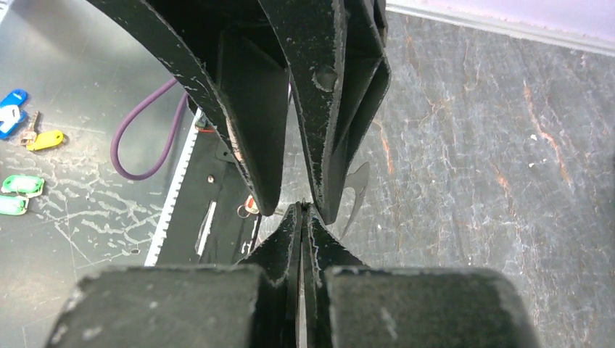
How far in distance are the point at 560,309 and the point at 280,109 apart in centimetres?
48.4

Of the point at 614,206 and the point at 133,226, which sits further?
the point at 614,206

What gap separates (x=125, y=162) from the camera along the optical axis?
435 mm

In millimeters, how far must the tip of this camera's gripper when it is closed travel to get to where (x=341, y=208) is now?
293

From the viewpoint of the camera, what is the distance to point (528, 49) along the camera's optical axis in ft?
1.730

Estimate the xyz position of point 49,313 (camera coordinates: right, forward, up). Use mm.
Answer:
(-312, 378, -169)

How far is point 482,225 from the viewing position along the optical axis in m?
0.440

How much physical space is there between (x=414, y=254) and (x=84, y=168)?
18.39 inches

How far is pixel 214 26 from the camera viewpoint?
0.112 m

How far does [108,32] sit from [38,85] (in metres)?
0.129

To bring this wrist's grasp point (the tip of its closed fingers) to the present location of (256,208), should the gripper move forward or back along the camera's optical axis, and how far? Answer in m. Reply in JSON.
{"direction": "forward", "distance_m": 0.277}

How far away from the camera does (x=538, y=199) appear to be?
0.455 m

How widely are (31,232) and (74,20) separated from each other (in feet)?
1.089

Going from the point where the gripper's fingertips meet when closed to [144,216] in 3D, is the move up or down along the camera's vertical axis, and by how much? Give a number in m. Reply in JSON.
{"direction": "down", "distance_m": 0.038}

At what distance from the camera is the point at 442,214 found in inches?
17.38

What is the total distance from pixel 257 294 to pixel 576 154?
2.011 feet

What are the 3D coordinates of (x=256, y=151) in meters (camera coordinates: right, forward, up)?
(-0.023, 0.143, 0.011)

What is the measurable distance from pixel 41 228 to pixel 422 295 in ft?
1.701

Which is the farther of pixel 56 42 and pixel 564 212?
pixel 56 42

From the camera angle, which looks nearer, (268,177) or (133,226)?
(268,177)

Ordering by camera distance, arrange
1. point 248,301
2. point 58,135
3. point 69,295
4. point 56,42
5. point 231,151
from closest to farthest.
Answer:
1. point 248,301
2. point 231,151
3. point 69,295
4. point 58,135
5. point 56,42

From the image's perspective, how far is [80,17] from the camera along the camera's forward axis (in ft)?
1.623

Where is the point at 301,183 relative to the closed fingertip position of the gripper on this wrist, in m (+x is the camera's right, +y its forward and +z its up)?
(-0.005, 0.294, 0.005)

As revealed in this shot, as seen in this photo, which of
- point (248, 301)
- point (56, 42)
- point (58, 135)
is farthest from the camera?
point (56, 42)

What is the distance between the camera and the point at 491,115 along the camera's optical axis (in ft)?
1.603

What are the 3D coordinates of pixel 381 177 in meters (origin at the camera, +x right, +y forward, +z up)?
(0.109, 0.452, -0.003)

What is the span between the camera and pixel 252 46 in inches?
5.32
